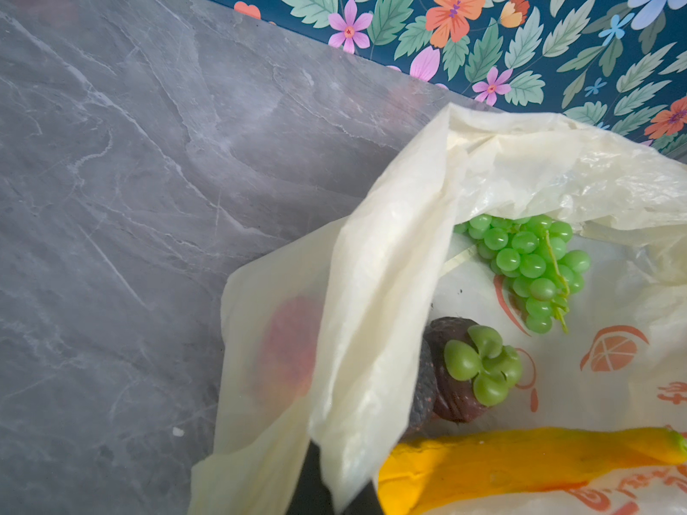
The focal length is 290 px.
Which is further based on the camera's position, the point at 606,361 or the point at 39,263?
the point at 606,361

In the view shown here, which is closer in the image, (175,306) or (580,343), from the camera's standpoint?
(175,306)

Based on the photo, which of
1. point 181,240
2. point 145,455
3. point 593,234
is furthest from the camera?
point 593,234

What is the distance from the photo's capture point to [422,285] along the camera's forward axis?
3.42 inches

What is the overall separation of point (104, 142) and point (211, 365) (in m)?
0.173

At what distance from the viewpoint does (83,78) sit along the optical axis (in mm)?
226

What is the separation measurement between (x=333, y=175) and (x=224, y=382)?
0.605 ft

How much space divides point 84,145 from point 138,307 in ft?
0.406

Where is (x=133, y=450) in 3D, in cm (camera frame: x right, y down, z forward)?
(-10.4, 9.0, 14.1)

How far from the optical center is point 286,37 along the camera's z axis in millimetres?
349

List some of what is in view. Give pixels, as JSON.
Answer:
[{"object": "pale-yellow plastic bag", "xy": [387, 267]}, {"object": "yellow banana", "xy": [521, 459]}]

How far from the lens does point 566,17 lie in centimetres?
39.2

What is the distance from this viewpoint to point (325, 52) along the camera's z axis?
0.363 meters

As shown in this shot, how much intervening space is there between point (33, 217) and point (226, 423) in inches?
6.46

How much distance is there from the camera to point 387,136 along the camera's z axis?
33.0 centimetres

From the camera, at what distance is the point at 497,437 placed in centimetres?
18.2

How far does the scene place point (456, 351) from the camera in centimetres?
17.5

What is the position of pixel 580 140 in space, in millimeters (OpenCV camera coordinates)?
(146, -68, 180)
